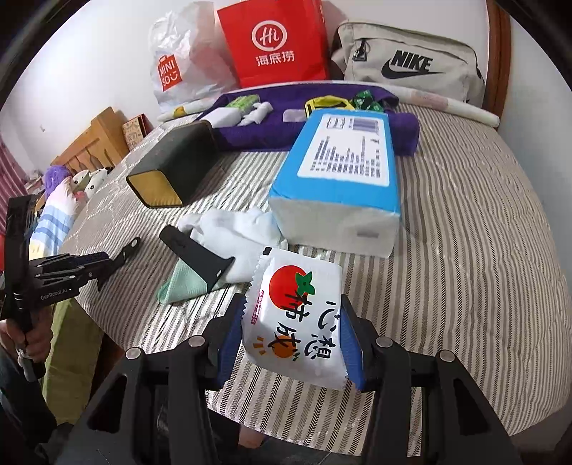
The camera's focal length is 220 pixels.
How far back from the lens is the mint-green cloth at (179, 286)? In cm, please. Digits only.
16.9
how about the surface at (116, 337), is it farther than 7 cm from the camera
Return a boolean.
True
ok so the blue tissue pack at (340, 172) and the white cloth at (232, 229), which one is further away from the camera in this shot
white cloth
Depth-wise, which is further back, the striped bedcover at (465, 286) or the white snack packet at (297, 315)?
striped bedcover
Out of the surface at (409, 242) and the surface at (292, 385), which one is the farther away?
surface at (409, 242)
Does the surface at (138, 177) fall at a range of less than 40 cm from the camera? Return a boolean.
True
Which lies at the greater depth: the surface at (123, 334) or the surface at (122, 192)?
surface at (122, 192)
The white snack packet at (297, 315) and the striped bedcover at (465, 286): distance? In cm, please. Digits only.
15.0
